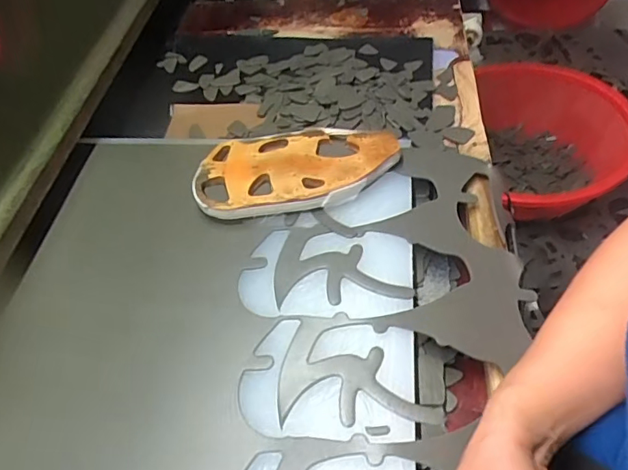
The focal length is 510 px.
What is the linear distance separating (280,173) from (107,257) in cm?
18.8

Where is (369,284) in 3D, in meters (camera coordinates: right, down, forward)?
(0.050, 0.044, 0.457)

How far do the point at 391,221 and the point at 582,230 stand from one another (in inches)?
24.85

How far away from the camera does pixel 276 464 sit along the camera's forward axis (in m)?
0.365

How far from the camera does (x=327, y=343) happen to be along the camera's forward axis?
1.386 feet

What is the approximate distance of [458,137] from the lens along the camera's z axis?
2.053ft

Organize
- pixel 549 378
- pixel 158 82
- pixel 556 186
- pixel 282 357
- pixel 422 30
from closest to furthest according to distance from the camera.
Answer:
pixel 549 378 < pixel 282 357 < pixel 158 82 < pixel 422 30 < pixel 556 186

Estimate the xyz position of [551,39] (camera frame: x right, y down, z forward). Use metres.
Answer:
(0.638, -0.526, 1.363)

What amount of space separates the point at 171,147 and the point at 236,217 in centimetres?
13.7

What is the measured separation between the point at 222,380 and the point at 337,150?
270mm

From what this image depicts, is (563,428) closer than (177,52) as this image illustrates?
Yes

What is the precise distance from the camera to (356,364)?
0.410 metres

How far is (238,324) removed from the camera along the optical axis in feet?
1.447

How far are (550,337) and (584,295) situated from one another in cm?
3.8

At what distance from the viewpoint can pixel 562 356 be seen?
0.327 m

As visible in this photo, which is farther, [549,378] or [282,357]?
[282,357]

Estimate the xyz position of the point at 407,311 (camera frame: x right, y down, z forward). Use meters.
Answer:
(0.080, 0.065, 0.433)

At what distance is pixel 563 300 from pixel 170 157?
41.5 cm

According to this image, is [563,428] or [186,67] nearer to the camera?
[563,428]

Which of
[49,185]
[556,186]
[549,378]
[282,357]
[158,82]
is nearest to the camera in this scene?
[549,378]

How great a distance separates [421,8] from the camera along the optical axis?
33.02 inches

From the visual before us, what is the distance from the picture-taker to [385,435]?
370mm

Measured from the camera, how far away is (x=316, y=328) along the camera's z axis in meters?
0.429
